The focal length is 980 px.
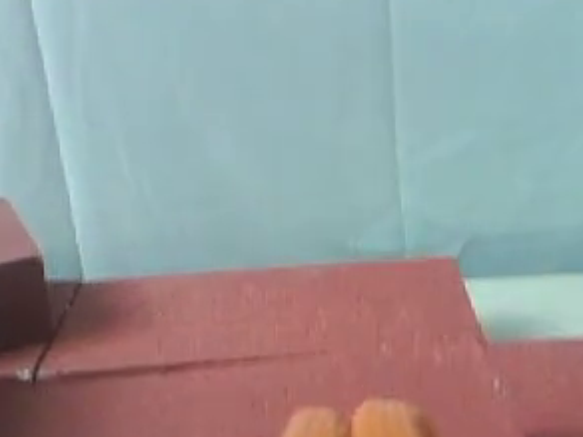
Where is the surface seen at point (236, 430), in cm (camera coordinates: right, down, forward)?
(-2.0, 7.9, 36.8)

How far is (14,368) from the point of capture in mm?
535

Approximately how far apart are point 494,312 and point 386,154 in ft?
0.456

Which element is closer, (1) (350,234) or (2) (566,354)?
(2) (566,354)

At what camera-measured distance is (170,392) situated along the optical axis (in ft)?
1.305

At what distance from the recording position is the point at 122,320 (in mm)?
580

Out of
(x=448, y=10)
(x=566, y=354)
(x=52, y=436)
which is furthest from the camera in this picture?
(x=448, y=10)

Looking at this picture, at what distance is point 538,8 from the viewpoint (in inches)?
26.46

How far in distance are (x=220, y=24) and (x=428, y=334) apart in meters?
0.276

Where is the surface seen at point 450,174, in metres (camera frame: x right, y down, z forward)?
(0.117, -0.032, 0.717)

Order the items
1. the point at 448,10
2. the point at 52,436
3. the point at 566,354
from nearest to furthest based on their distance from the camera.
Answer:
the point at 52,436, the point at 566,354, the point at 448,10

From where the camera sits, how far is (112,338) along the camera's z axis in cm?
55.9

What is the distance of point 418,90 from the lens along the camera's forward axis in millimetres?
695

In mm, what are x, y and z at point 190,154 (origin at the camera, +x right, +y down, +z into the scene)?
(-72, -46, 717)

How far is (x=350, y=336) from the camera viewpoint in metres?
0.541

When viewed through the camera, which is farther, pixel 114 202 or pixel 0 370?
pixel 114 202

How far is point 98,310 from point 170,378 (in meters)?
0.198

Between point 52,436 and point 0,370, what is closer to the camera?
point 52,436

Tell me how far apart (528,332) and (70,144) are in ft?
1.137

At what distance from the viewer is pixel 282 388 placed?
1.294ft

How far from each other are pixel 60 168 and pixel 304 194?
0.577 feet

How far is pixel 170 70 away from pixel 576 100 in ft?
0.947

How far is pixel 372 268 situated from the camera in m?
0.623
